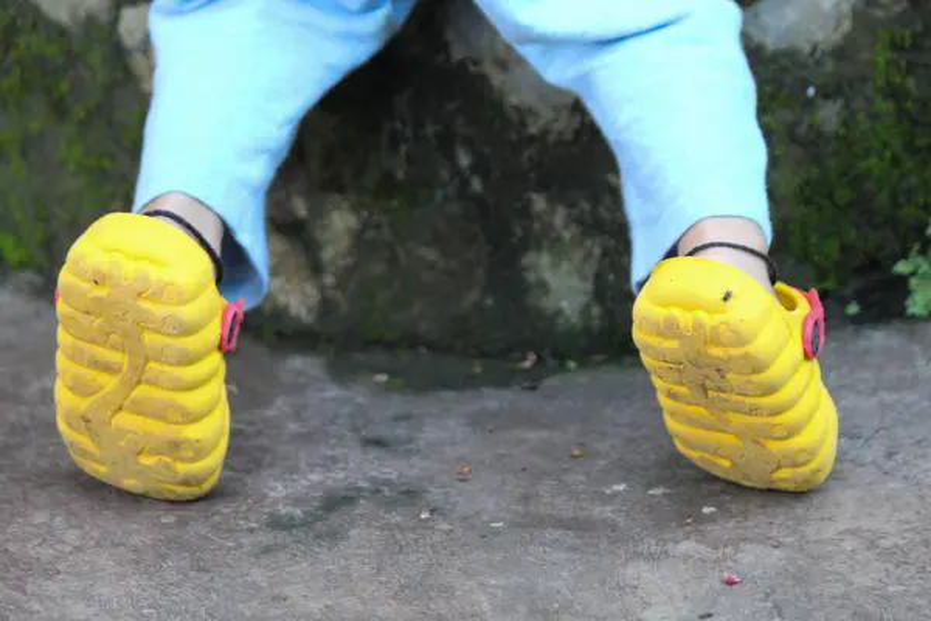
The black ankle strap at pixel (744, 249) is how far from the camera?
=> about 0.820 m
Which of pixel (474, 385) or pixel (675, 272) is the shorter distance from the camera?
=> pixel (675, 272)
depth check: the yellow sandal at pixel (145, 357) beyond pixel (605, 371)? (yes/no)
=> no
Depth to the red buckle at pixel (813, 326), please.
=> about 0.828 m
